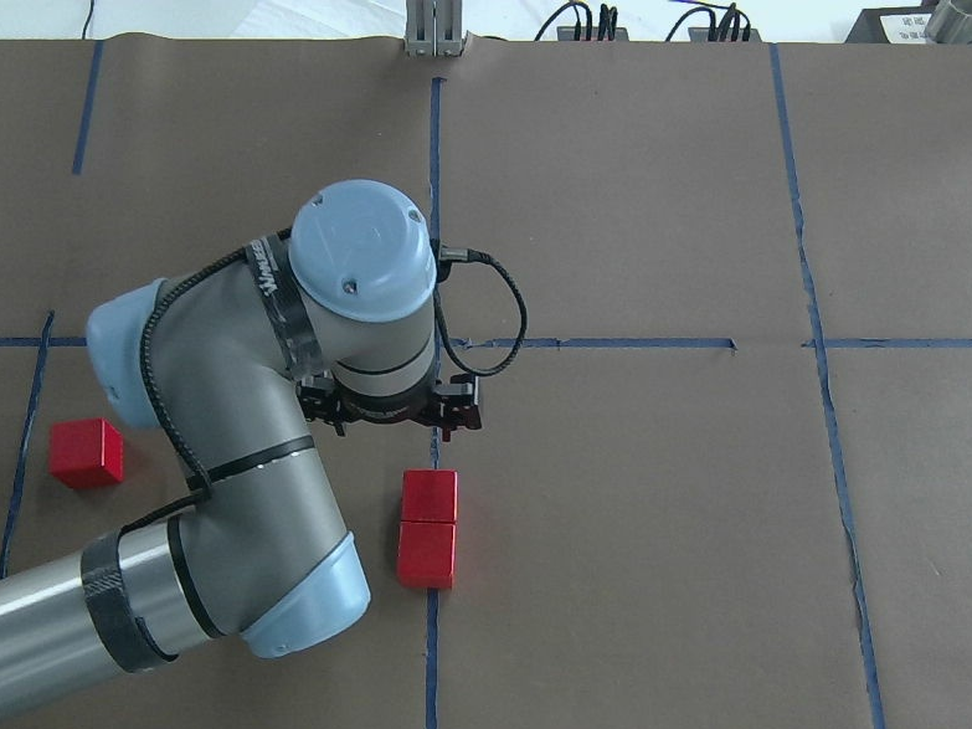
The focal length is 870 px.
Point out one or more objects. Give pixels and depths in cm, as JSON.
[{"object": "aluminium profile post", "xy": [433, 27], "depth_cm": 99.3}]
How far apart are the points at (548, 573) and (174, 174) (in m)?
0.602
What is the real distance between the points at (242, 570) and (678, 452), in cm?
51.8
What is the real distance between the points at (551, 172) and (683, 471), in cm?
37.3
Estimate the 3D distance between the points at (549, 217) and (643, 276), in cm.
12.2
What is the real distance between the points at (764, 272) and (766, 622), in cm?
37.8
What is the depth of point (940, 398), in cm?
88.2
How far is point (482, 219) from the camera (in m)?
0.948
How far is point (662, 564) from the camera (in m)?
0.818
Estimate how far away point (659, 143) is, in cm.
98.6
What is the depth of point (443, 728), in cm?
76.3
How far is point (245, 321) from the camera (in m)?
0.468
